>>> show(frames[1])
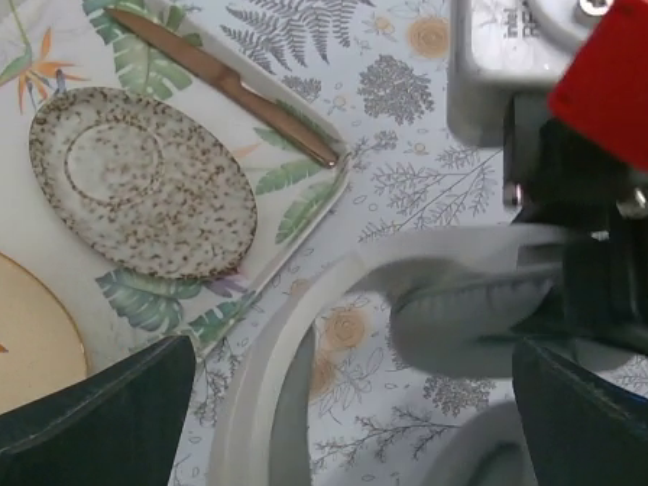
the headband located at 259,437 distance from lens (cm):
17.4
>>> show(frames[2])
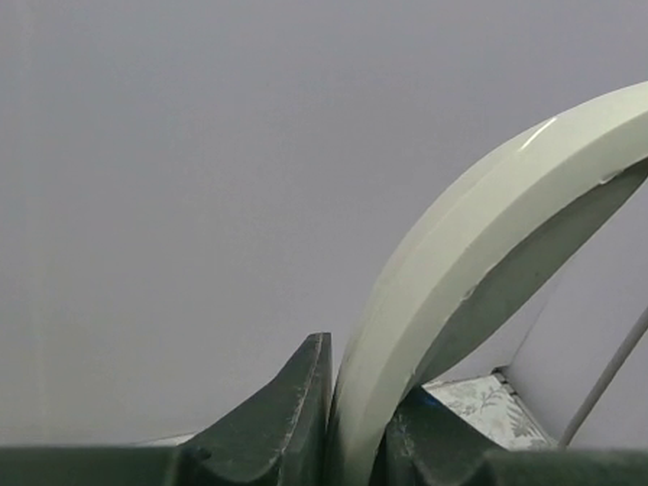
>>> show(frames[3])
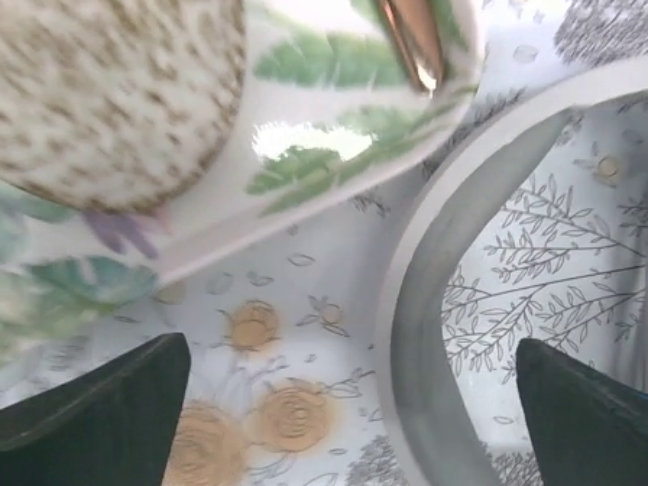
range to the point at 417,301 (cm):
17.7
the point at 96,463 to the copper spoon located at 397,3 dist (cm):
16.8
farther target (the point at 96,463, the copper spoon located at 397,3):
copper spoon located at 397,3
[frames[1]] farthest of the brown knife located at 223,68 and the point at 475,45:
brown knife located at 223,68
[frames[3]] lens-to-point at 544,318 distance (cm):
21.4
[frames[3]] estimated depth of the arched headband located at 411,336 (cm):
17.8
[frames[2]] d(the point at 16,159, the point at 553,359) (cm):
89.4
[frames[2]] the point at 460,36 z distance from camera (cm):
63.1
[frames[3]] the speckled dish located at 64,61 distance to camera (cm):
19.1
